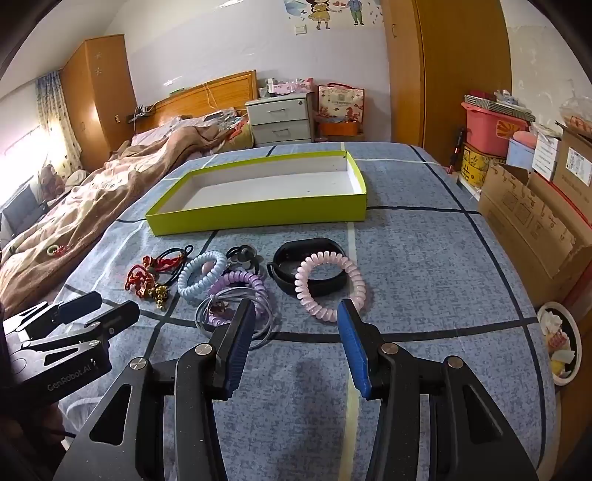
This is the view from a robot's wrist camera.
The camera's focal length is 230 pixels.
[request] I'm trying to figure out how much farther back the surface at x=188, y=114 is than the surface at x=348, y=288. Any idea? Measure in centimeters.
[reply] About 146.3 centimeters.
[request] Depth-wise, the surface at x=397, y=93 or the surface at x=246, y=151: which comes first?
[reply] The surface at x=246, y=151 is nearer the lens.
[request] Identify the one closer to the camera: the surface at x=317, y=256 or the surface at x=327, y=203.
[reply] The surface at x=317, y=256, it seems.
[request] Estimate the distance from the camera to the surface at x=281, y=438. Measure in centimeters.
[reply] Maybe 9.5 centimeters.
[request] Please compute the straight-line distance between the surface at x=327, y=203 and the surface at x=188, y=114. Measure in centimeters.
[reply] Roughly 207.9 centimeters in a straight line.
[request] Based on this photo, what's the distance between the surface at x=317, y=256 and the surface at x=246, y=151? Measure in centimeters.
[reply] About 42.0 centimeters apart.
